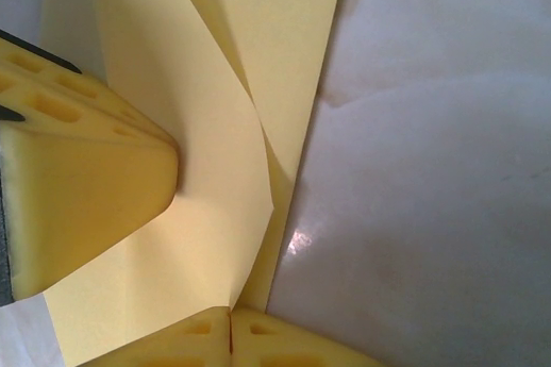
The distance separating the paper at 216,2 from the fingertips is 2.8 inches.
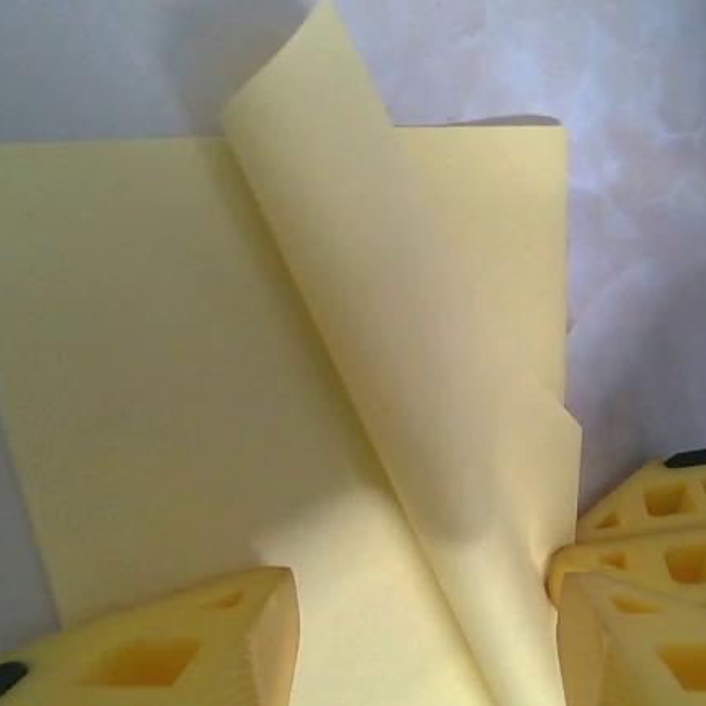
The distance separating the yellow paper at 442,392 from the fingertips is 1.3 inches.
